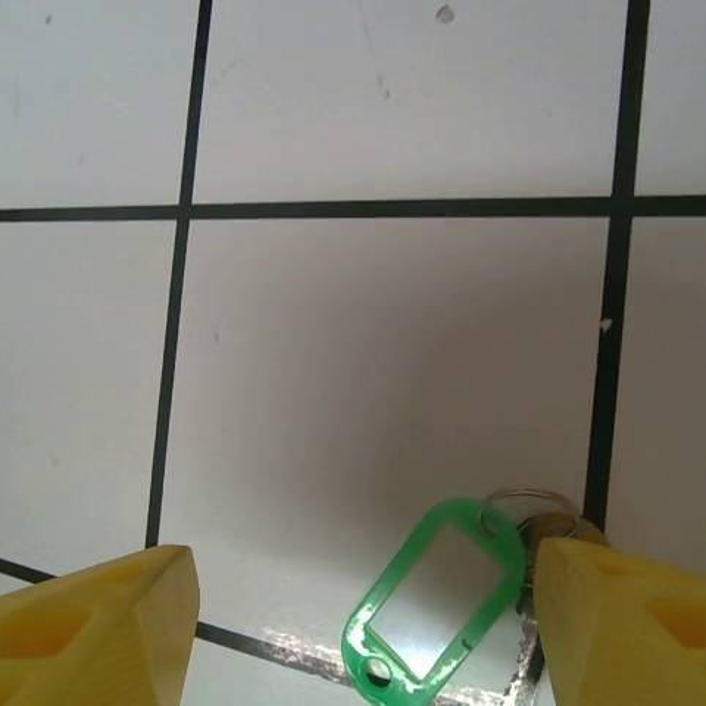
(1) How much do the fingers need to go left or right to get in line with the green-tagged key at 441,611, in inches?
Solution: 0.6 inches right.
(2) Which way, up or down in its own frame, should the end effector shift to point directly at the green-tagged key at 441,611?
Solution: Down.
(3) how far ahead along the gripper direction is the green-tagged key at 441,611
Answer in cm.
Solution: 1.3 centimetres.
